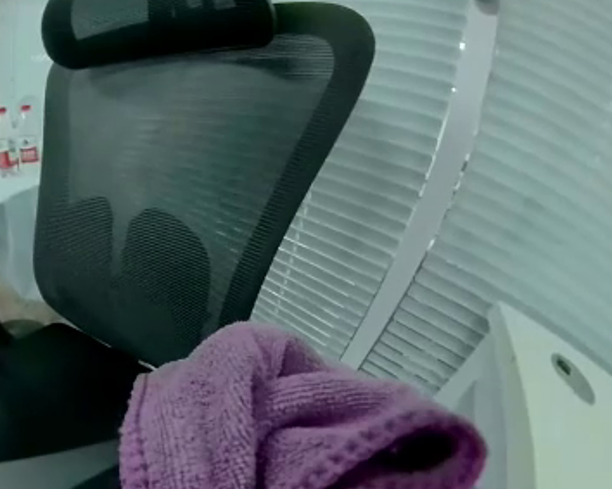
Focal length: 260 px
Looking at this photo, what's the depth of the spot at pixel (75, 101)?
28.2 cm
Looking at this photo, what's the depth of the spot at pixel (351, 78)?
23.1 cm
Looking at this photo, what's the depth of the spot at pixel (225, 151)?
25.7 cm
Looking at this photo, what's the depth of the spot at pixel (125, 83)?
26.7 cm
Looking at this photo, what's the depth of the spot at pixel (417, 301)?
34.5 cm
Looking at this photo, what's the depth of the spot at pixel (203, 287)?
27.9 cm
